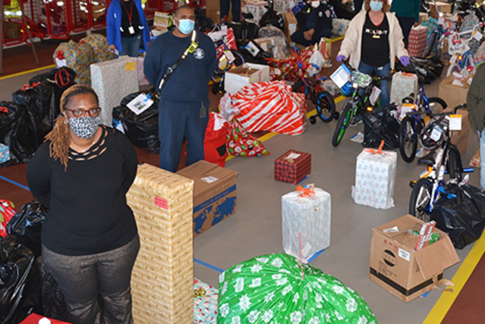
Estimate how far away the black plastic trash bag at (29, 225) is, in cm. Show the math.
Edge pixels: (7, 224), (40, 252)
Actual size ≈ 29.6 cm
Apparent size = √((40 - 7)² + (252 - 224)²) = 43 px
Focal length ≈ 610 px
Depth = focal length · actual size / apparent size = 610 · 29.6 / 43 = 419.9 cm
